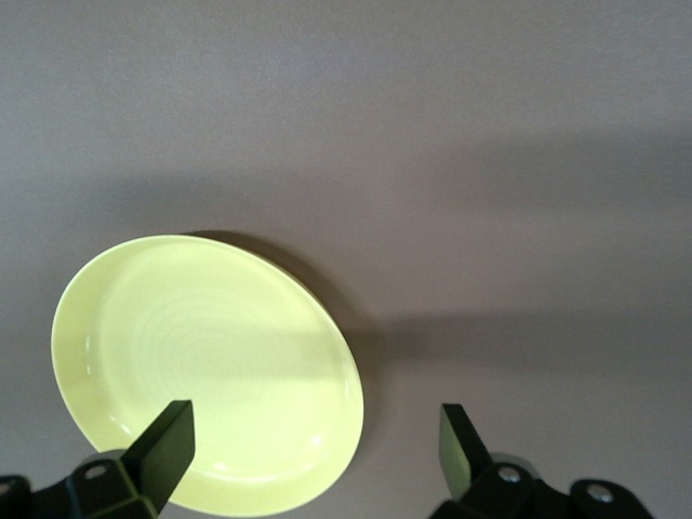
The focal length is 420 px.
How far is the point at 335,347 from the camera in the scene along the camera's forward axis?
226 mm

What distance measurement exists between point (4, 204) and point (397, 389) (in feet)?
0.812

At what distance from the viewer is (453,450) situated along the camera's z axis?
12.9 centimetres

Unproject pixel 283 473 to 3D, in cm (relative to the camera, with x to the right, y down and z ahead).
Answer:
(-4.1, 13.3, 26.1)

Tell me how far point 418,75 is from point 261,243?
112mm

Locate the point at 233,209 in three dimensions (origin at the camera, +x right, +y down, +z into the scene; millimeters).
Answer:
(-60, -27, 216)

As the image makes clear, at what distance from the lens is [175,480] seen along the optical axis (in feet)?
0.437

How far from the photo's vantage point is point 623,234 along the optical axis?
190 mm

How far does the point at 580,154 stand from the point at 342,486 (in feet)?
0.765

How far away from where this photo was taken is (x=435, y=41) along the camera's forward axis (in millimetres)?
177

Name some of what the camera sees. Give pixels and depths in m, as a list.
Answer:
- yellow plate (207,369): 0.249 m

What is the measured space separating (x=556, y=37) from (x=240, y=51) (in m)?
0.136

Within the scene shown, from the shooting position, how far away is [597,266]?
7.72 inches

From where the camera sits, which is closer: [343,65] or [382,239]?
[343,65]

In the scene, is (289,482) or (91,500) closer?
(91,500)

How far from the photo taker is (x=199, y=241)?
0.696 feet

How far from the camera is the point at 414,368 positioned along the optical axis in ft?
0.752

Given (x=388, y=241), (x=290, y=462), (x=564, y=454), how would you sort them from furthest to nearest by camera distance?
(x=290, y=462)
(x=564, y=454)
(x=388, y=241)
